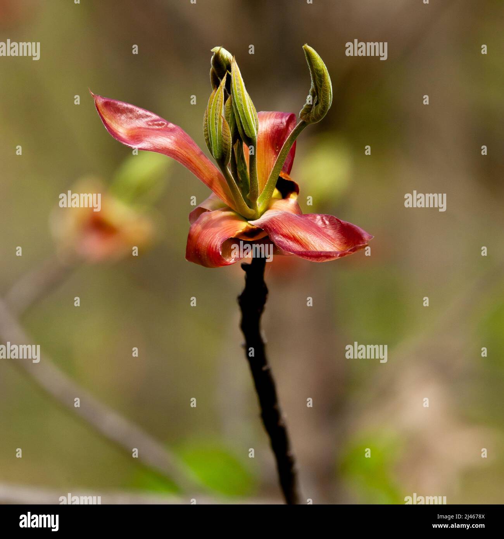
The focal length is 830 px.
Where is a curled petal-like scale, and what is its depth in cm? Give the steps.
Location: (160, 140)
Edges: (91, 94), (233, 205)
Size in pixels = sqrt((233 - 91)^2 + (205 - 94)^2) = 180 px
Physical size ≈ 4.0 cm
Distance from the camera = focal length * physical size / size in pixels = 830 * 4.0 / 180 = 18.4 cm
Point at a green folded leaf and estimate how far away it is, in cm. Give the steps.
Location: (217, 127)
Edges: (219, 163), (224, 75)
Size in pixels = sqrt((224 - 219)^2 + (163 - 75)^2) = 88 px
Physical size ≈ 1.9 cm
Distance from the camera = focal length * physical size / size in pixels = 830 * 1.9 / 88 = 17.9 cm
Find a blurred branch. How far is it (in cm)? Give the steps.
Location: (37, 284)
Edges: (9, 305), (74, 262)
Size in pixels = sqrt((74 - 9)^2 + (305 - 262)^2) = 78 px
Physical size ≈ 3.5 cm
Distance from the camera = focal length * physical size / size in pixels = 830 * 3.5 / 78 = 37.2 cm
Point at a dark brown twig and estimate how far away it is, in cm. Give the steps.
Location: (266, 378)
Edges: (244, 264), (289, 503)
Size in pixels = sqrt((289 - 244)^2 + (503 - 264)^2) = 243 px
Physical size ≈ 5.5 cm
Distance from the camera = focal length * physical size / size in pixels = 830 * 5.5 / 243 = 18.8 cm
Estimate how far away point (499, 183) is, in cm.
50.2
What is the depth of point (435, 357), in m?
0.455
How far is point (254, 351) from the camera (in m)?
0.185
